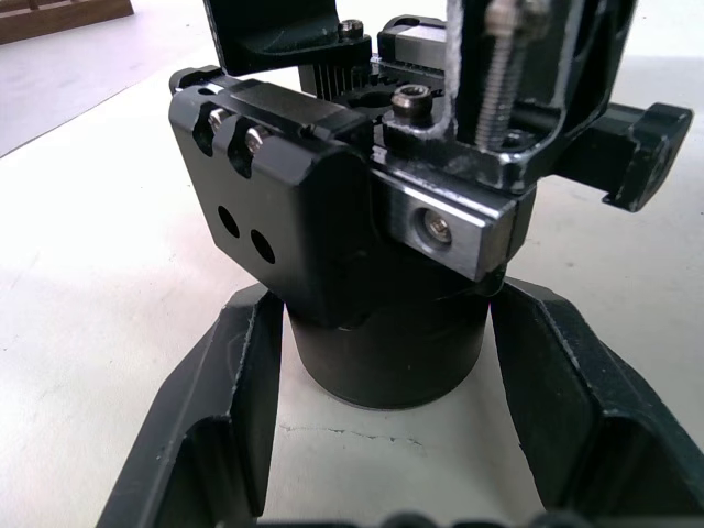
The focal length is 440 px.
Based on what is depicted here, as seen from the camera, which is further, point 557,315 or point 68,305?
point 68,305

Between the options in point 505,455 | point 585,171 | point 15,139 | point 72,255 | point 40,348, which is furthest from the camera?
point 15,139

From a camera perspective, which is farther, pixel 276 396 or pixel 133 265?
pixel 133 265

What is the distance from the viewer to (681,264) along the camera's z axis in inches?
4.62

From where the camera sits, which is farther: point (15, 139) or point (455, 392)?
point (15, 139)

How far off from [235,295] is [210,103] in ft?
0.113

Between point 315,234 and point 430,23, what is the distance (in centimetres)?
4.8

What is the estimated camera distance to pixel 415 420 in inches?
3.71

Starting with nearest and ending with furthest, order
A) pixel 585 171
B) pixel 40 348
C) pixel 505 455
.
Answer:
pixel 585 171 → pixel 505 455 → pixel 40 348

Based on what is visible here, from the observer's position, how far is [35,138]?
23.1 centimetres

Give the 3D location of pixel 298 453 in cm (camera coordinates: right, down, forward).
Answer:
(-1.1, 4.0, 9.0)

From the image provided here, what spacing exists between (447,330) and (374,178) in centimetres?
3.4

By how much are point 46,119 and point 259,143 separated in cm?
26.0

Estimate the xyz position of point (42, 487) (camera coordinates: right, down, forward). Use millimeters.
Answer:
(-64, 46, 87)

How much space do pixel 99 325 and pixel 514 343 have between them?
10.9cm

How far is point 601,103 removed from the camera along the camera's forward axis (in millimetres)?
61

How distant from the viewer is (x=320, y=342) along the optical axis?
0.294 ft

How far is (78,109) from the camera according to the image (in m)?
0.257

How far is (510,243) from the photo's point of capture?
0.056 meters

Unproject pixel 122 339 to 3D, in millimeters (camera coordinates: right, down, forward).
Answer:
(-62, 20, 116)

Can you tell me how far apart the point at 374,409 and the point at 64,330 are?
0.297 feet

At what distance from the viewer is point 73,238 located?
154mm

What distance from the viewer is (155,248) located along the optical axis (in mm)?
144
